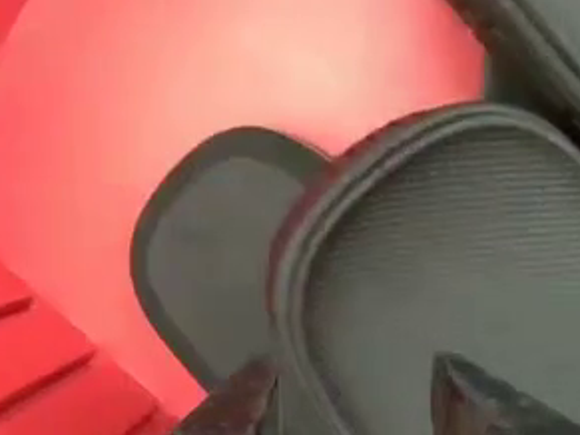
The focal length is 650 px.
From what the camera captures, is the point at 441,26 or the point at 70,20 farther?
the point at 70,20

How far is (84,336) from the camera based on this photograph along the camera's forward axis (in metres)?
0.242

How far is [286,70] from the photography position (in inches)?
8.65

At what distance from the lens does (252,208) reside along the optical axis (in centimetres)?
20.5

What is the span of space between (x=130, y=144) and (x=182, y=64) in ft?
0.111

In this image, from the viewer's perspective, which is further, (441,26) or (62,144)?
(62,144)

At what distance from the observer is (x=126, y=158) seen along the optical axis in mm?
235

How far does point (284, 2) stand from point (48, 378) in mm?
147

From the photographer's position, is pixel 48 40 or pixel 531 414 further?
pixel 48 40

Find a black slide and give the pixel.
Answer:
[513,276]

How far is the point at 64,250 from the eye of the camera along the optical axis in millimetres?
244

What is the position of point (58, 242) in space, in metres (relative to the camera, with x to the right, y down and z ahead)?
(-0.087, 0.010, 0.244)

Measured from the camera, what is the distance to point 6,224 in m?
0.249

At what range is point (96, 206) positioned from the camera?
239 mm

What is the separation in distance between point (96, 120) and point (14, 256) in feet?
0.205

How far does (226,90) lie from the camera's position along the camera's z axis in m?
0.224

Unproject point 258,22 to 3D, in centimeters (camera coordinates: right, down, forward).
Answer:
(-1.1, -6.5, 22.1)

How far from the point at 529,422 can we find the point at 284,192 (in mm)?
133
